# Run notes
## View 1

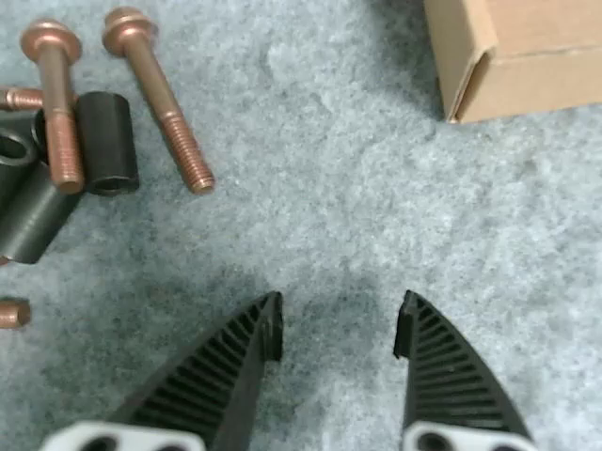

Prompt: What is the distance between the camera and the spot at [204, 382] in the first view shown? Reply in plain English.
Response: Close to 9.0 centimetres.

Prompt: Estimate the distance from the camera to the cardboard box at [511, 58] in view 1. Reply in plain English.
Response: Estimated at 10.4 centimetres.

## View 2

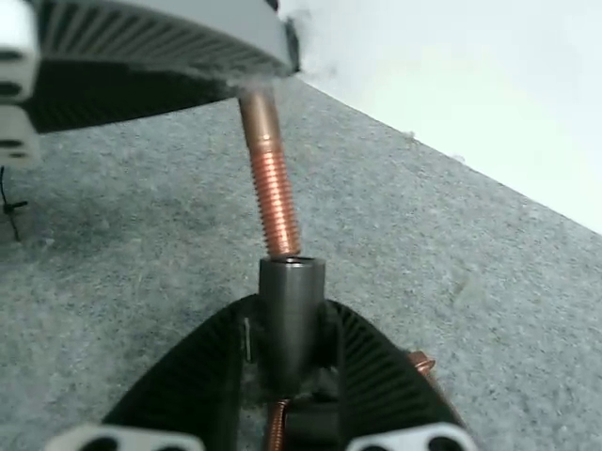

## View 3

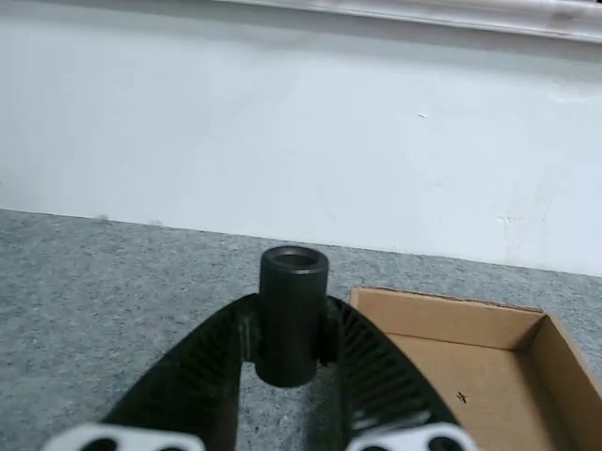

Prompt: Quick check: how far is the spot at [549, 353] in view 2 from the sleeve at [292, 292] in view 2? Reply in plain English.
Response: The distance is about 23.1 centimetres.

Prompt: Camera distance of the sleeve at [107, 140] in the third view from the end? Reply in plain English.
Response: The depth is 14.1 centimetres.

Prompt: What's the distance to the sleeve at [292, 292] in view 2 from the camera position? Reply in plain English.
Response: Its depth is about 11.4 centimetres.

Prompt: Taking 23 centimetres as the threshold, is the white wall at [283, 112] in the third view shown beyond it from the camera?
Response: Yes

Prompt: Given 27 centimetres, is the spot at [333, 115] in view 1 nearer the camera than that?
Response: Yes

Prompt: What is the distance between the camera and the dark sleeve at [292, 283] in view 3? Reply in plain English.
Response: Its depth is about 11.9 centimetres.

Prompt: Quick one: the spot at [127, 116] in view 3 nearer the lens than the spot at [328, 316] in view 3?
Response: No

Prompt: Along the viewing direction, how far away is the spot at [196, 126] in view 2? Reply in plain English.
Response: I'd estimate 41.2 centimetres.

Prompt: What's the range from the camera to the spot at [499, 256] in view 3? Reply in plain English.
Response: About 48.3 centimetres from the camera.

